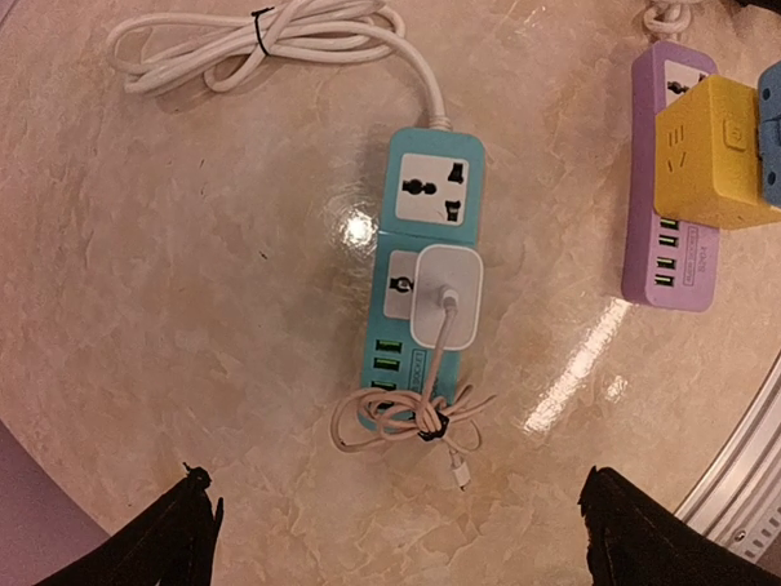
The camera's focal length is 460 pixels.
### Would the yellow cube at pixel x=709, y=180 have to move rightward in the image to sit directly above or below the white adapter at pixel x=451, y=270?
no

### If a scanner moves across this frame left to right, which of the pinkish adapter at pixel x=669, y=272 or the white adapter at pixel x=451, y=270 gets scanned earlier?
the white adapter

### Scanning this photo from top to bottom, which do you reach first, the pinkish adapter at pixel x=669, y=272 or the yellow cube at pixel x=709, y=180?
the yellow cube

